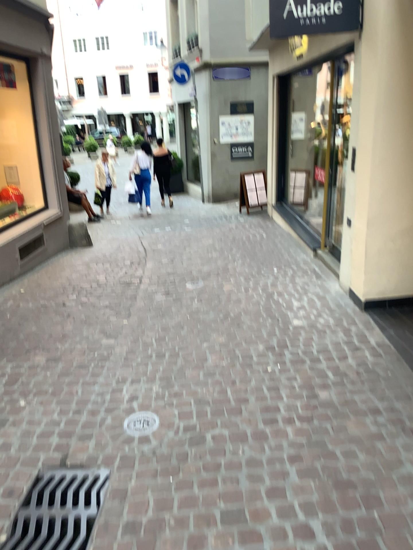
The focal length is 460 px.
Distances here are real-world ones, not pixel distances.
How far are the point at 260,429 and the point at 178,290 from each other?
261cm

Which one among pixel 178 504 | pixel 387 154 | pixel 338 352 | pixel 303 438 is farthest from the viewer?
pixel 387 154

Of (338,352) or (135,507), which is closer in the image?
(135,507)

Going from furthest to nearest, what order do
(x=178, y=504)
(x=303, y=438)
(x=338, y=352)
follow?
(x=338, y=352), (x=303, y=438), (x=178, y=504)

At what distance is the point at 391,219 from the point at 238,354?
1.68 metres

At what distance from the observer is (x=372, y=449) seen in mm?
2250

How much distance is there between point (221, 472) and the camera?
2156 millimetres

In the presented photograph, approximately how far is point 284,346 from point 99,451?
5.28 feet

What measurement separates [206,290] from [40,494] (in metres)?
2.98

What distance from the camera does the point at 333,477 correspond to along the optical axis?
2.08m

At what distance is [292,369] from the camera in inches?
121

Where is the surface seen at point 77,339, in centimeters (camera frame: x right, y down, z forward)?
(-105, 58, 374)

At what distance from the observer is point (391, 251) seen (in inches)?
150

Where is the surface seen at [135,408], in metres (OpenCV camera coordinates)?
(-0.42, 0.83, 2.73)

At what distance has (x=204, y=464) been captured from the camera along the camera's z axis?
222 centimetres

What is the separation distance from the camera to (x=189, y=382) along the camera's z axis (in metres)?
2.98

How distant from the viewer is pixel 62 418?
2652mm

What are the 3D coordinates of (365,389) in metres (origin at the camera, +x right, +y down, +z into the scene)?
(0.98, 0.74, 2.80)

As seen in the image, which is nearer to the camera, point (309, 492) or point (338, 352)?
point (309, 492)

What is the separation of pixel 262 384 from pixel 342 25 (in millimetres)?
2943

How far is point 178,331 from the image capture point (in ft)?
12.6

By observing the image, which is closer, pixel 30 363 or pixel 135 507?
pixel 135 507

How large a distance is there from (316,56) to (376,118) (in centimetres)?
104
